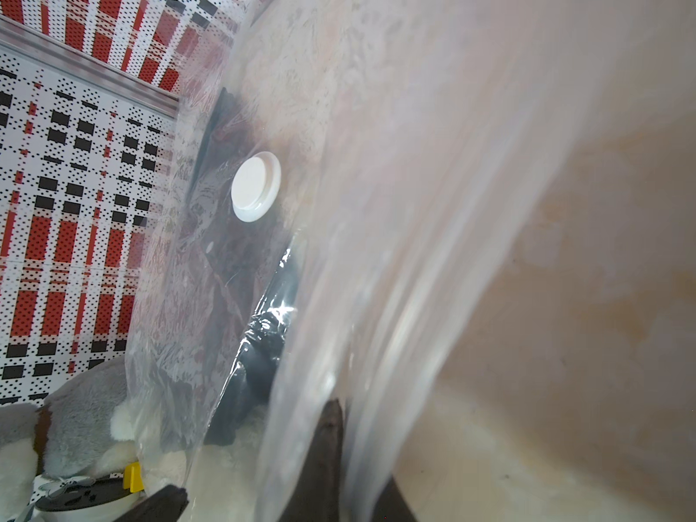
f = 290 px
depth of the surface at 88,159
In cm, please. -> about 52.4 centimetres
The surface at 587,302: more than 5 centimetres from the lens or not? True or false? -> true
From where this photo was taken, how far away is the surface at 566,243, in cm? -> about 11.4 centimetres
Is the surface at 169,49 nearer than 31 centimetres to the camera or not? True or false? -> false
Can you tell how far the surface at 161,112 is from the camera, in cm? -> about 60.4 centimetres
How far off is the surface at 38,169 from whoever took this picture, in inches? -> about 18.8 inches
